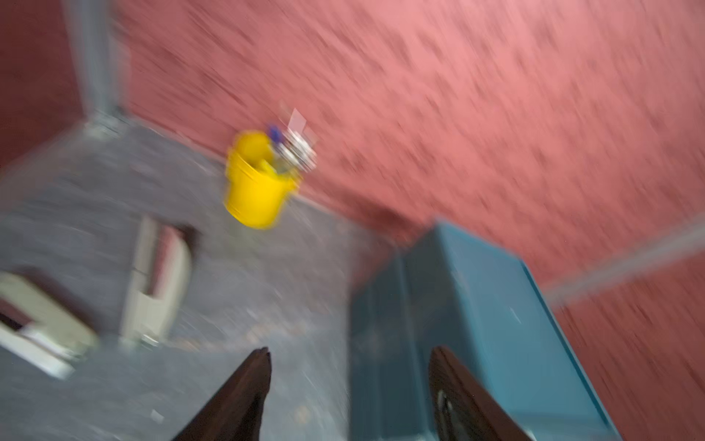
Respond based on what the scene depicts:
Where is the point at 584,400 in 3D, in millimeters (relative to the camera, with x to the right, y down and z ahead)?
(248, 180, 260)

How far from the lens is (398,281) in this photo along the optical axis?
0.34 m

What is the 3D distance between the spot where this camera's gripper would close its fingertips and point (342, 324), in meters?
0.34

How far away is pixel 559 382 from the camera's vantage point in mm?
254

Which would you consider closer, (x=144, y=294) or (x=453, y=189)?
(x=144, y=294)

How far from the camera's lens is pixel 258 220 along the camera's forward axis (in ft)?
1.41

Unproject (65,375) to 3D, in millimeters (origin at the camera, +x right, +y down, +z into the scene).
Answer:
(-272, 141, 235)

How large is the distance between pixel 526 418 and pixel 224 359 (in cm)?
31.8

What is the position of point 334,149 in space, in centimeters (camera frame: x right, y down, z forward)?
(-3.1, -13.0, 49.4)

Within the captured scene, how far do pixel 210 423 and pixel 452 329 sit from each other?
0.23 m

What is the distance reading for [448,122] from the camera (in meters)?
0.45

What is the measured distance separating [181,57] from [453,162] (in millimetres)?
515

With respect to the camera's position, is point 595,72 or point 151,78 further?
point 151,78

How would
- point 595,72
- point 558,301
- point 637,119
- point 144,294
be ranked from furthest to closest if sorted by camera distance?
point 558,301 → point 637,119 → point 595,72 → point 144,294

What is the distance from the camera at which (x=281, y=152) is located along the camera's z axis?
0.34m

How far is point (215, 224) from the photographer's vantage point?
404 millimetres

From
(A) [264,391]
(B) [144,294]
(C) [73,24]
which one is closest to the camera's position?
(A) [264,391]

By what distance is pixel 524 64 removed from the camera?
380 millimetres

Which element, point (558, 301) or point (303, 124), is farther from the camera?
point (558, 301)

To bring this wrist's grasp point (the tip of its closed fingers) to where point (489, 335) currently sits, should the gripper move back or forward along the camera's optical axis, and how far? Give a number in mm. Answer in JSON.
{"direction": "forward", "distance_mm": 144}

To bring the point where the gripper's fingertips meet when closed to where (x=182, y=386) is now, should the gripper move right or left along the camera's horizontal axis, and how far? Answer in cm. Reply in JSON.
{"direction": "left", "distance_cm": 18.5}

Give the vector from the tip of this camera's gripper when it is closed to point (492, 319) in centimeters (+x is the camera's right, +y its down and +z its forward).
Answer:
(14.9, 4.8, 16.1)

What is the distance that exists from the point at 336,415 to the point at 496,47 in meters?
0.55

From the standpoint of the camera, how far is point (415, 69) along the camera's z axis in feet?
1.29

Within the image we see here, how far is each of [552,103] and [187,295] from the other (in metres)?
0.63

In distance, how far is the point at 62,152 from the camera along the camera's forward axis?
36.5cm

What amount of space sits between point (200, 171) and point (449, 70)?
17.91 inches
